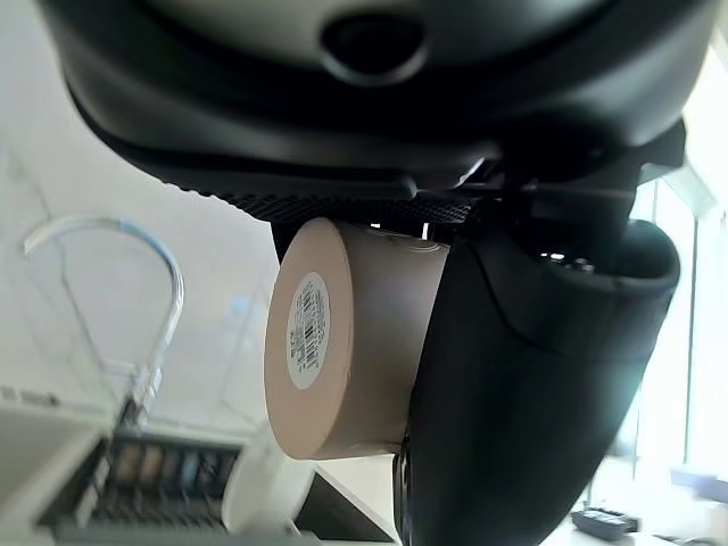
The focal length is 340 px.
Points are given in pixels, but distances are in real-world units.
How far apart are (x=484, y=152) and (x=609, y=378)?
4.2 centimetres

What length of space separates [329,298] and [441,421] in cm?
3.9

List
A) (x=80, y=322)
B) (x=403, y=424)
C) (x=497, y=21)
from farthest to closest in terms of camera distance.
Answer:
(x=80, y=322)
(x=403, y=424)
(x=497, y=21)

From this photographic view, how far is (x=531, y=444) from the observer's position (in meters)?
0.062

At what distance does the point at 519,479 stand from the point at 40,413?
0.667 meters

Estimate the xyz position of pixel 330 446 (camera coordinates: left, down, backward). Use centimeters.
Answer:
(1.2, 3.8, -8.2)

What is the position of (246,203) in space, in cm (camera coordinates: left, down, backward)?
(3.4, -2.1, -8.6)

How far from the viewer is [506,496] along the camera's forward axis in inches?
2.59

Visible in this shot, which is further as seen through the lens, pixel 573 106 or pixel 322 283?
pixel 322 283

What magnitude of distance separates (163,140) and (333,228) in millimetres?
43

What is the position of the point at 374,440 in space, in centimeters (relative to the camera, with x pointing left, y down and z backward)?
(0.1, 3.7, -8.3)

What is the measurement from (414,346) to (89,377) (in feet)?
2.220

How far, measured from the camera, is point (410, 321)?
0.085m

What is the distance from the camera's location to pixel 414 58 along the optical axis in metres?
0.044

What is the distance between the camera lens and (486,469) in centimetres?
6.5

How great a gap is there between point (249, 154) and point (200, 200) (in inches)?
27.89

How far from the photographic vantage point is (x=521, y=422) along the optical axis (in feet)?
0.199

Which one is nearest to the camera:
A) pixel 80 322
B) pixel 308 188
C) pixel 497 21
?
pixel 497 21

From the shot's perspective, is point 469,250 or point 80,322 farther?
point 80,322

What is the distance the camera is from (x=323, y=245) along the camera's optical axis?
0.302 feet

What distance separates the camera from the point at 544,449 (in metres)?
0.062

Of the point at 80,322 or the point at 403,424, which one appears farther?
the point at 80,322

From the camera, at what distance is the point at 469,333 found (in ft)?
0.211
